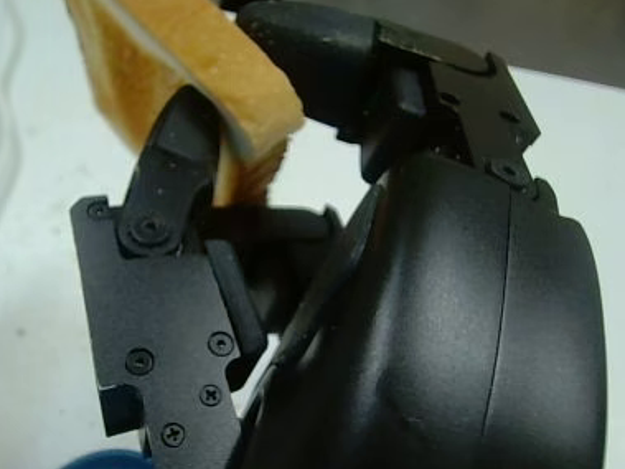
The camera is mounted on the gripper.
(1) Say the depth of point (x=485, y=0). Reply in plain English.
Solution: The camera is 2067 mm from point (x=485, y=0).
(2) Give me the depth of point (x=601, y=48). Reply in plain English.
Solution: Maybe 2017 mm.
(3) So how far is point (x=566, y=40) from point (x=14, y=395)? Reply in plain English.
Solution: I'd say 2228 mm.
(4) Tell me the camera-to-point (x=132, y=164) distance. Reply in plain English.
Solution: About 313 mm.
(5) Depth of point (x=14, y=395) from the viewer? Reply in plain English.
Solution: 212 mm, roughly.
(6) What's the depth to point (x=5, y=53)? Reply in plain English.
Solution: 354 mm, roughly.
